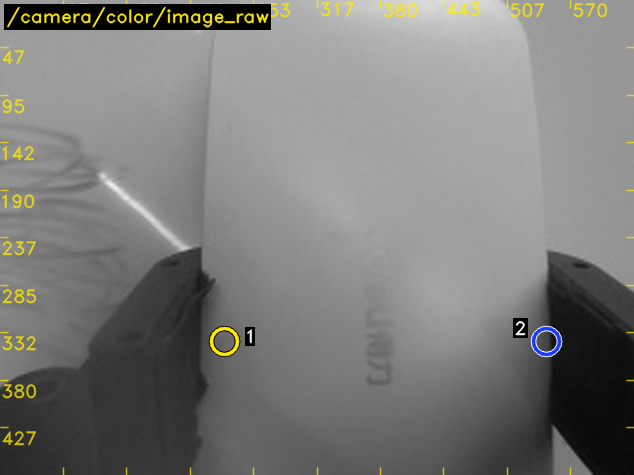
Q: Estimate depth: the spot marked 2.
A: 8.5 cm
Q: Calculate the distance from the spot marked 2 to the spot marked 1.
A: 5.3 cm
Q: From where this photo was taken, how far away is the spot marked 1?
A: 8.5 cm
